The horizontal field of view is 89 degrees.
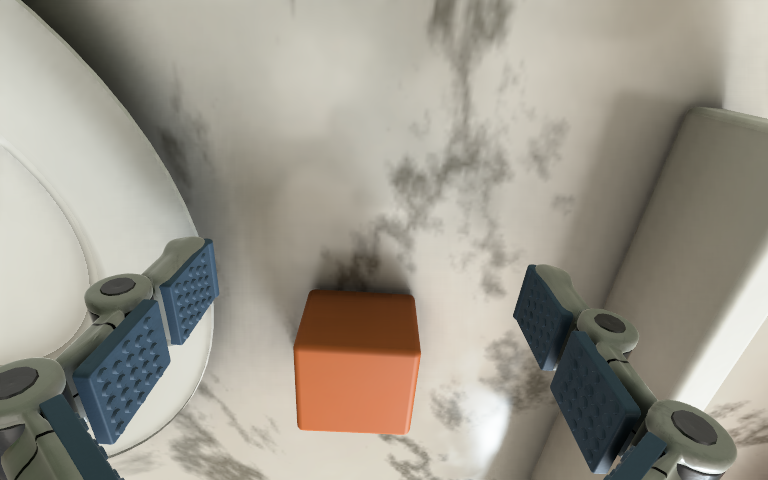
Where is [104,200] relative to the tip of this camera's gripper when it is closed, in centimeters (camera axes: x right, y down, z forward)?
(-9.8, -2.8, 0.5)

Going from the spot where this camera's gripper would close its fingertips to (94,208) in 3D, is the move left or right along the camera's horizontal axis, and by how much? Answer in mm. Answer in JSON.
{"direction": "left", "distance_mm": 103}

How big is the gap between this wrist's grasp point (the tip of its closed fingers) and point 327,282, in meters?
0.050

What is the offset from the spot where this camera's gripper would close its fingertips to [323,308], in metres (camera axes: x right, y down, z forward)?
(-0.021, 0.017, 0.032)

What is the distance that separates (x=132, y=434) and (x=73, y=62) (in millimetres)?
177

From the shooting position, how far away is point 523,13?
134 millimetres

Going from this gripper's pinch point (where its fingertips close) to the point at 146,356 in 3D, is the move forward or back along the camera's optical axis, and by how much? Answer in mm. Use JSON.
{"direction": "back", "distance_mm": 42}

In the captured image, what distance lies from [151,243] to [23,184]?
0.192 ft

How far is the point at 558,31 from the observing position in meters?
0.136

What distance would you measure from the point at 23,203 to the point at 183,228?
2.90 inches

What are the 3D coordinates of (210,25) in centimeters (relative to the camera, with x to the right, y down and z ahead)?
(-5.9, -7.3, 13.5)

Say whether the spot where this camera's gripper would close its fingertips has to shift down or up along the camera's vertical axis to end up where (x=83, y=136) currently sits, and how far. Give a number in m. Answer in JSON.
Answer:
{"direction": "up", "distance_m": 0.048}

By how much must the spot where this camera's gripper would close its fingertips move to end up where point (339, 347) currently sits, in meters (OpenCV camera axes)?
(-0.012, 0.028, 0.012)

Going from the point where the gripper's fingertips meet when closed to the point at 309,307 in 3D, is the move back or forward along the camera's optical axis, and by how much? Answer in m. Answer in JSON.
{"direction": "forward", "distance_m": 0.032}

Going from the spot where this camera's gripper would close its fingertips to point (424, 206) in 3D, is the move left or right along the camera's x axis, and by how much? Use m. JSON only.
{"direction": "right", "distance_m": 0.022}

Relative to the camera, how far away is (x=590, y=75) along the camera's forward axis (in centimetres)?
14.3

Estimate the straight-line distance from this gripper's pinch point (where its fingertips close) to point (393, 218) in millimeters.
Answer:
38

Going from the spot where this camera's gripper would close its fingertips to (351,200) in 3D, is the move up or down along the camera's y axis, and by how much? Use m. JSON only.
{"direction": "up", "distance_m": 0.030}

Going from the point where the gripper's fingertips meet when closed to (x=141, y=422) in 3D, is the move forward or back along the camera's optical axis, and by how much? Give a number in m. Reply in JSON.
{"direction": "forward", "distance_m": 0.058}

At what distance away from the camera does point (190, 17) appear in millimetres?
134
